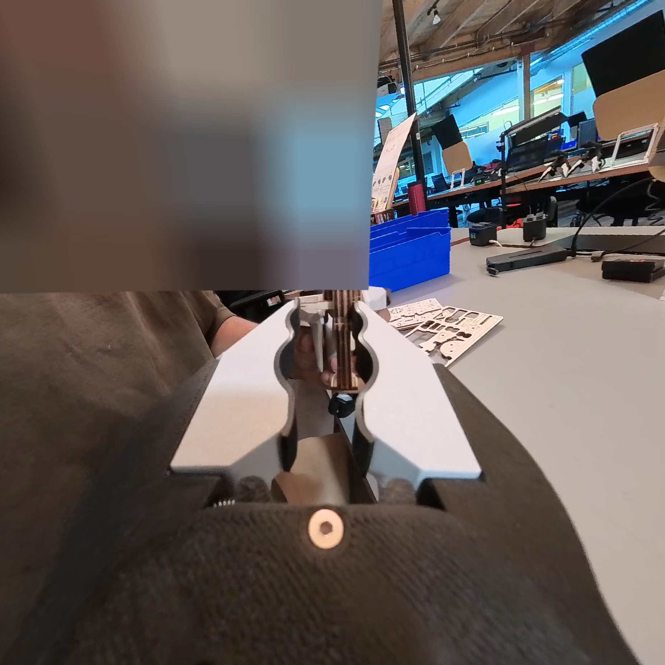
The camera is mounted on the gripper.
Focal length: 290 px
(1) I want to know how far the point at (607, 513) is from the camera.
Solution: 18.1 centimetres
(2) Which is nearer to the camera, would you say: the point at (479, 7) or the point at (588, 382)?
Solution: the point at (588, 382)
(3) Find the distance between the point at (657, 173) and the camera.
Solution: 39.7 centimetres
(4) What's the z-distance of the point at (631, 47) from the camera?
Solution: 127.7 centimetres
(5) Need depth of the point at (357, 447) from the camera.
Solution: 7.7 centimetres
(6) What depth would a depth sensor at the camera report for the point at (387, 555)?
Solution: 4.8 centimetres
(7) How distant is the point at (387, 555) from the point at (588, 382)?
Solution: 32.6 centimetres
